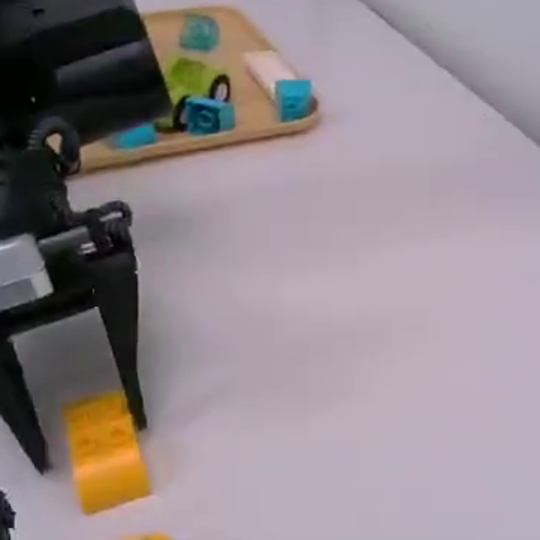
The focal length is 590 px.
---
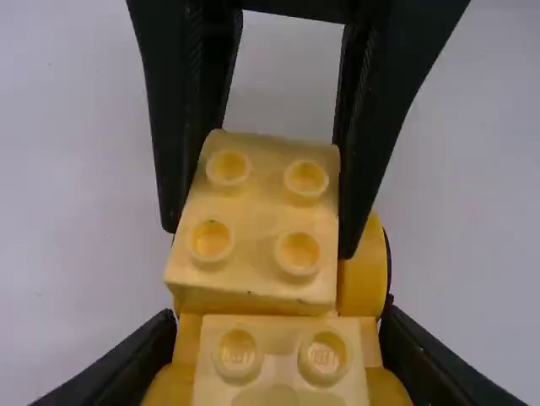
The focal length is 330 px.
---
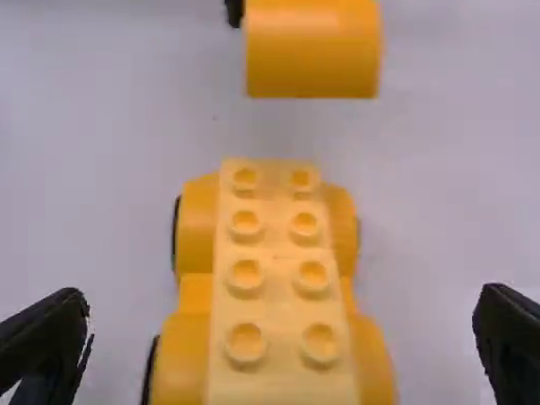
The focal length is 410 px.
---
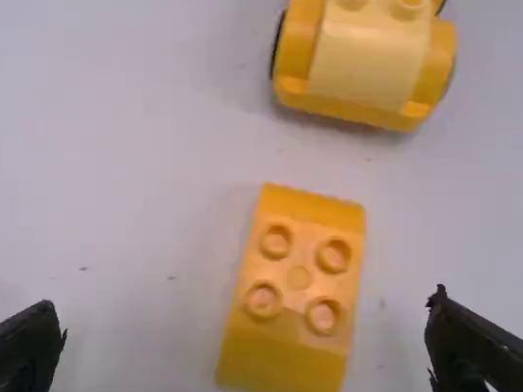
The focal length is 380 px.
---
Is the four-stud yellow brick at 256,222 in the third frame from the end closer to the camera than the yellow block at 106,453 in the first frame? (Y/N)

Y.

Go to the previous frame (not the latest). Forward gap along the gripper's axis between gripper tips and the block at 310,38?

2.5 centimetres.

